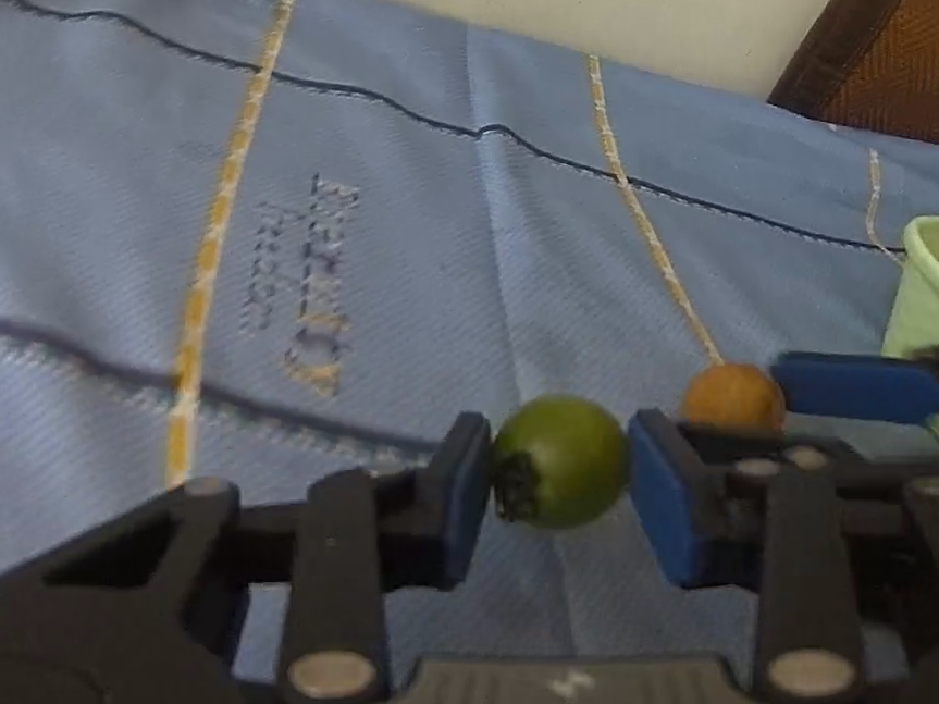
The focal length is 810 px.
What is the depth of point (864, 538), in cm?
8.9
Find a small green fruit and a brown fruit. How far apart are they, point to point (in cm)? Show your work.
Small green fruit: pixel (561, 461), depth: about 14.4 cm
Brown fruit: pixel (732, 396), depth: about 21.4 cm
Difference across the image: about 4.5 cm
Depth difference = 21.4 - 14.4 = 7.0 cm
Straight-line distance = sqrt(difference across the image^2 + depth difference^2) = sqrt(4.5^2 + 7.0^2) = 8.3 cm
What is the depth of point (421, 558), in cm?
9.8
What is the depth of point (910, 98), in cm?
45.4
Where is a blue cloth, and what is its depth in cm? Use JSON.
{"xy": [61, 202], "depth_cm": 18.4}
